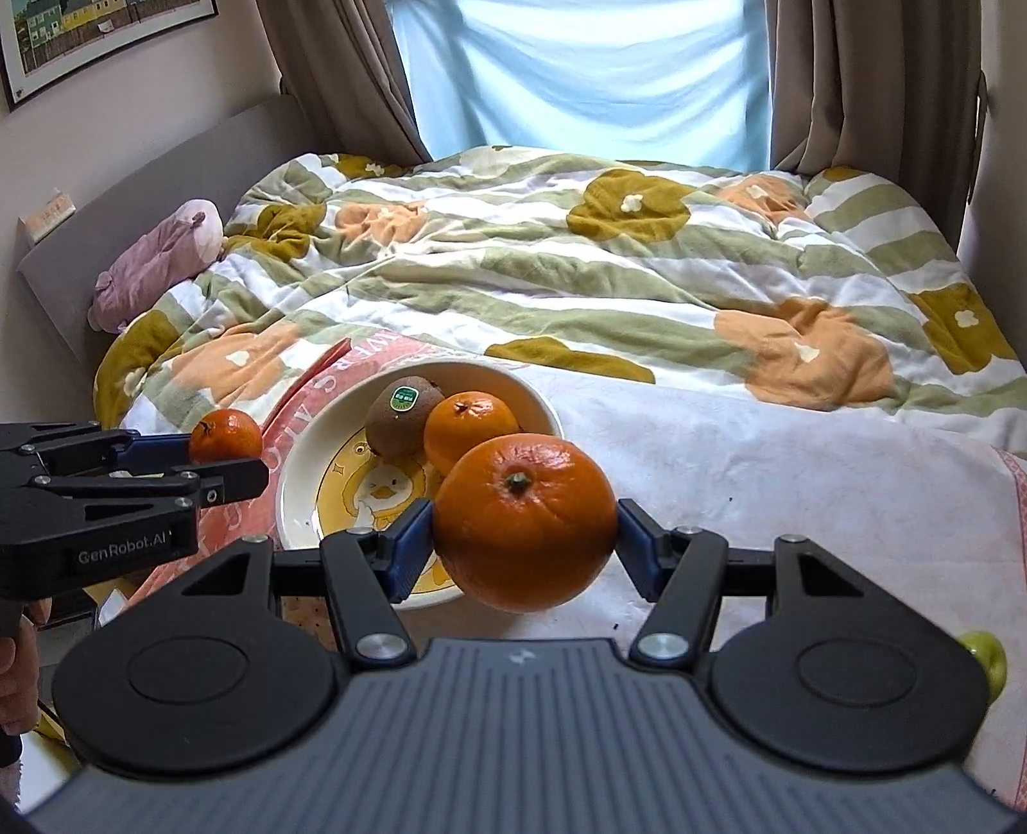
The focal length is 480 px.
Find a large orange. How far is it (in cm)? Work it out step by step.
Location: (526, 510)
Edges: (433, 523), (616, 523)
Size in the image = 616 - 433 = 183 px
Physical size ≈ 4.9 cm
Depth = focal length · physical size / size in the image = 480 · 4.9 / 183 = 12.9 cm
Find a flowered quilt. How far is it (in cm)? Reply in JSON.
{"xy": [821, 294], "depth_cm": 66.6}
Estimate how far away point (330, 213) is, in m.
1.043
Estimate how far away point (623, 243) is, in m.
0.837
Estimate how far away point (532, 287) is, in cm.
81.9
